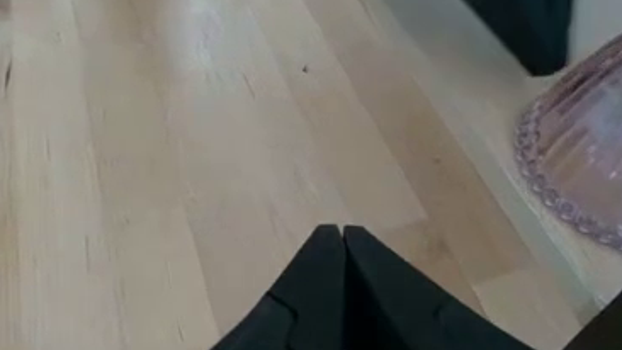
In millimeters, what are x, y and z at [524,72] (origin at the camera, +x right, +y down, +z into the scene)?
(78, -38, 204)

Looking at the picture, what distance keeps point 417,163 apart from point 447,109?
6.56 inches

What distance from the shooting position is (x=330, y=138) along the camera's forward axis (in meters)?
0.37

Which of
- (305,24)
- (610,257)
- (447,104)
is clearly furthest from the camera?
(305,24)

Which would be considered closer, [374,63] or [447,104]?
[447,104]

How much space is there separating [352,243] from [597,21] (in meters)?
0.19

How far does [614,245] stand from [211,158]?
24.4 cm

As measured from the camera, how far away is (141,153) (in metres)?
0.35

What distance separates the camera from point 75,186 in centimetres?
33.2

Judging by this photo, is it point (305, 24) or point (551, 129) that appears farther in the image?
point (305, 24)

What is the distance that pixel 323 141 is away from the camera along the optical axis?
372 mm

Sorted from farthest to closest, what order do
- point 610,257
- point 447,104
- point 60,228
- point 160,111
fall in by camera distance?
point 160,111 > point 60,228 > point 447,104 > point 610,257

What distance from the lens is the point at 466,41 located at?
0.709 ft

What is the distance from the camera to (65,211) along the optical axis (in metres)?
0.32

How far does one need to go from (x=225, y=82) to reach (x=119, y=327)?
7.44 inches

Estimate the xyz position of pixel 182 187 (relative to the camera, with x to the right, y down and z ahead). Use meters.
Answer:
(-0.079, 0.008, 0.339)

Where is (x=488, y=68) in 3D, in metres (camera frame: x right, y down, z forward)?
(0.066, -0.039, 0.207)

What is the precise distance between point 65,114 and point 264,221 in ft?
0.52

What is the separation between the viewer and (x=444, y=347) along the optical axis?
6.3 cm

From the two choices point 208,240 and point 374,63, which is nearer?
point 208,240

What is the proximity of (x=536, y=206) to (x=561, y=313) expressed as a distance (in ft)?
0.53

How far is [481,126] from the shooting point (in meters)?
0.19

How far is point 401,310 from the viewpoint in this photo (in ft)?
0.24
